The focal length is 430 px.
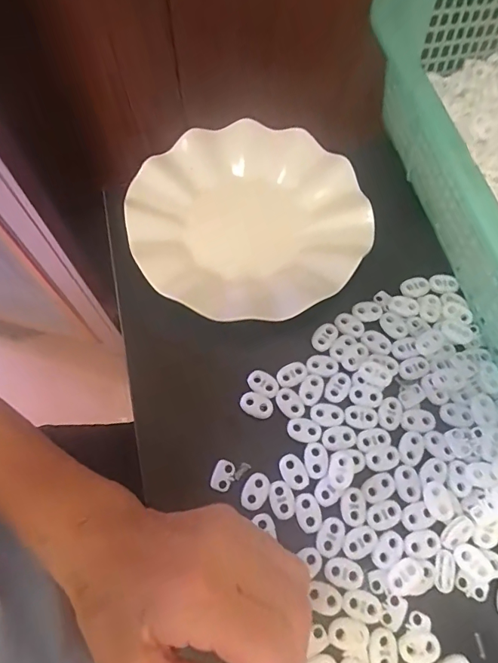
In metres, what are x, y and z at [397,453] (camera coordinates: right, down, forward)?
(0.097, 0.080, 0.281)

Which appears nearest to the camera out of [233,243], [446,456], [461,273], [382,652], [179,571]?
[179,571]

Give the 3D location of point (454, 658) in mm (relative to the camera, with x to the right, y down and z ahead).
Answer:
(113, 180, 236)

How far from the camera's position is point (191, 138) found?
14.46 inches

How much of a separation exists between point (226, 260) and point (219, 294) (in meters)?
0.038

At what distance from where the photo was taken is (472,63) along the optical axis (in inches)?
15.61

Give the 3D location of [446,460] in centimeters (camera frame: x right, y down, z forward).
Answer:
(12.9, 8.4, 28.0)

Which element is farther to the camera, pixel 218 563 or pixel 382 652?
pixel 382 652

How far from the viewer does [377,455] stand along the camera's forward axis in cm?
28.0

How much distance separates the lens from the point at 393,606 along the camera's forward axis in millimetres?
249

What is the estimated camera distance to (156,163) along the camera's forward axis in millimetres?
356

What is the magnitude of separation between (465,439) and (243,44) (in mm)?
408

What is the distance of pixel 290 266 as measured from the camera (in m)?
0.344

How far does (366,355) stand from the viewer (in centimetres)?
30.8

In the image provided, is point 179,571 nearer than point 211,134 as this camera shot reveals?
Yes

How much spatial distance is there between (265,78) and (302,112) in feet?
0.199

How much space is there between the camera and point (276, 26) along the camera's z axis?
0.404m

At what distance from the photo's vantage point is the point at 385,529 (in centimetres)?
26.3

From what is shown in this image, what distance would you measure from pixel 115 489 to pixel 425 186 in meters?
0.314

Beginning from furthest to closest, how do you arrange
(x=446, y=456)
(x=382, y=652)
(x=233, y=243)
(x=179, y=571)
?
(x=233, y=243), (x=446, y=456), (x=382, y=652), (x=179, y=571)

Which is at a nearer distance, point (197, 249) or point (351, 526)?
point (351, 526)

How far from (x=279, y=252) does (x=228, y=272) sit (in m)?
0.048

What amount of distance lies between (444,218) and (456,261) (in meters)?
0.034
